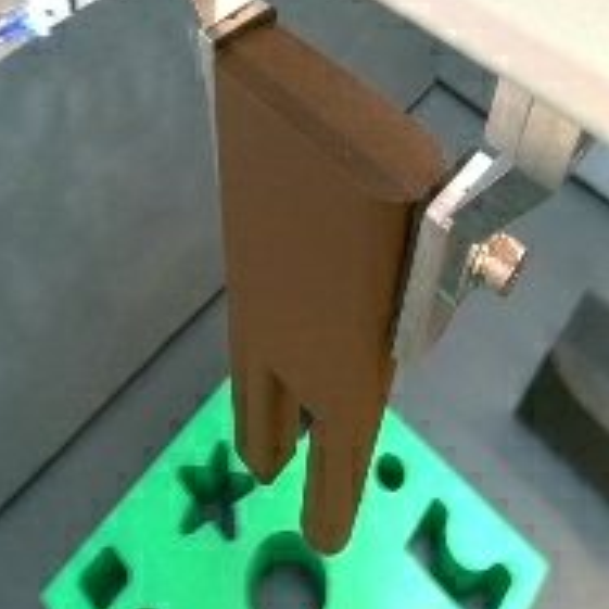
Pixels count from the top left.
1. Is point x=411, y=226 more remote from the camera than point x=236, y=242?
no
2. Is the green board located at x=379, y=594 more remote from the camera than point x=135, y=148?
no
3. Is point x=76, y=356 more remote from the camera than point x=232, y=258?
yes
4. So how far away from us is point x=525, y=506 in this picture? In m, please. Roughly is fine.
0.40 metres
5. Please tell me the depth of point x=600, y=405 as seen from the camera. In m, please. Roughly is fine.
0.37 metres
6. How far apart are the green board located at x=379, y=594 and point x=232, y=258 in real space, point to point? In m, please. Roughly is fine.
0.22 metres
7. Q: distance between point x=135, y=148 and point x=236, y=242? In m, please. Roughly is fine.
0.31 metres
